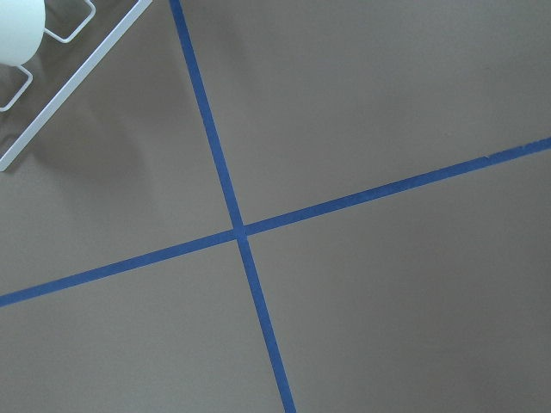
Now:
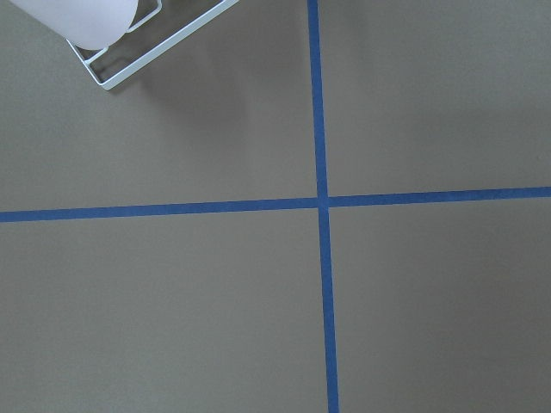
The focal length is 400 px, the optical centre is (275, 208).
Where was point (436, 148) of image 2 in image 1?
[341, 150]
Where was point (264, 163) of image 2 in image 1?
[173, 207]
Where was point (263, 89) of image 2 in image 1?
[155, 132]
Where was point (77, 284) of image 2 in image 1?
[19, 370]
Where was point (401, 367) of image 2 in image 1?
[357, 381]
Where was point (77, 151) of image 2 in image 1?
out of view
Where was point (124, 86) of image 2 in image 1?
[18, 163]
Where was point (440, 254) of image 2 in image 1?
[369, 257]
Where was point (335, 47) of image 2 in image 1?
[216, 73]
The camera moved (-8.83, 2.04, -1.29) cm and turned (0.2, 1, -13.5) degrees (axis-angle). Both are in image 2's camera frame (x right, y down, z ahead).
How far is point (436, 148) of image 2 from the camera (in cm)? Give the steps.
In image 1: (341, 150)
Lens distortion: small
With the camera's turn undone = (341, 150) rotated by (-0.2, -1, 13.5) degrees = (345, 168)
Disparity in x = 345 - 436 = -91 px
Pixels from centre = 345 - 275 = 70 px
Depth = (focal length * move right - pixels from centre * move ahead) / disparity = (400 * (-8.83) - 70 * (-1.29)) / (-91) = (-3532 - (-90.3)) / (-91) = -3441.7 / (-91) = 37.8 cm
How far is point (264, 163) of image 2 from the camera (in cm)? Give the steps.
In image 1: (173, 207)
Lens distortion: small
With the camera's turn undone = (173, 207) rotated by (-0.2, -1, 13.5) degrees = (169, 184)
Disparity in x = 169 - 264 = -95 px
Pixels from centre = 169 - 275 = -106 px
Depth = (focal length * move right - pixels from centre * move ahead) / disparity = (400 * (-8.83) - (-106) * (-1.29)) / (-95) = (-3532 - 136.74) / (-95) = -3668.74 / (-95) = 38.6 cm
